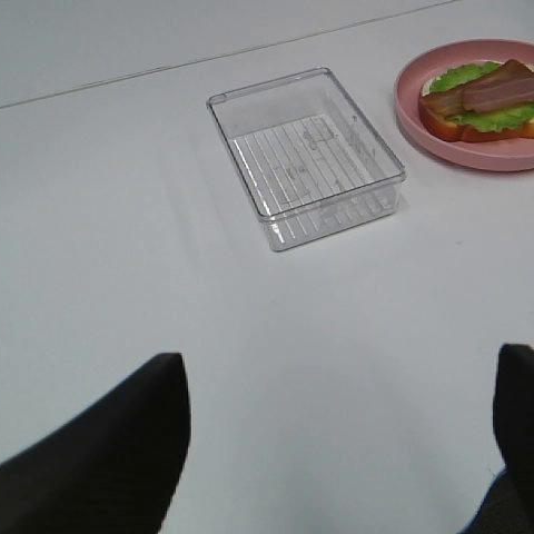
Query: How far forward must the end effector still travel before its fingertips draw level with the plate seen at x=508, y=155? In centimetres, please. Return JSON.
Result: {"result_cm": 40.6}
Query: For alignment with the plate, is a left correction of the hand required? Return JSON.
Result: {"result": false}
